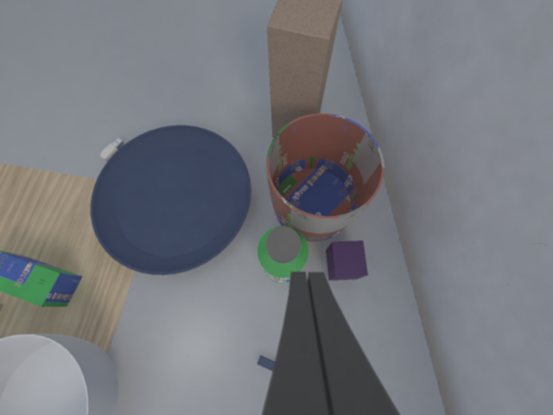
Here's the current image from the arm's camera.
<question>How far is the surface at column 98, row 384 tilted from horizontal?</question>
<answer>85 degrees</answer>
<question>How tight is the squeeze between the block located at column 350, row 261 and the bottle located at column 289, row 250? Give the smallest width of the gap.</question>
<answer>2.8 cm</answer>
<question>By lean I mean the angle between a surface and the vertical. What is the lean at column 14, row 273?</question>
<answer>90 degrees</answer>
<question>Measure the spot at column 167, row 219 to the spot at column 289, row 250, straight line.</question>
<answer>19.3 cm</answer>
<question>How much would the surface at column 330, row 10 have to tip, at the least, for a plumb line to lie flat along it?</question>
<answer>90 degrees</answer>
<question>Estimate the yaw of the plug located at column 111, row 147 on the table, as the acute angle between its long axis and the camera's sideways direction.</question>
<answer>53 degrees</answer>
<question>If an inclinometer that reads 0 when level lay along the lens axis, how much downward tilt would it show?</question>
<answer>71 degrees</answer>
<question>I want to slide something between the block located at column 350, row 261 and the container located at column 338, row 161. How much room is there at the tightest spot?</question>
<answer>0.9 cm</answer>
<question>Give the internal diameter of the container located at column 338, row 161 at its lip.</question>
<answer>10.4 cm</answer>
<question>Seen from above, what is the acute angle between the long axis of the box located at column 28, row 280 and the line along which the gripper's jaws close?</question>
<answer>16 degrees</answer>
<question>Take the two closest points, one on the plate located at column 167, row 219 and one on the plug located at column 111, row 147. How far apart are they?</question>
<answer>1.2 cm</answer>
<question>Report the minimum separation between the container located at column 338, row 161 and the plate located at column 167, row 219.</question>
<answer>2.6 cm</answer>
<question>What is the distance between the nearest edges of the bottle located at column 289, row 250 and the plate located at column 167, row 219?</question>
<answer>3.7 cm</answer>
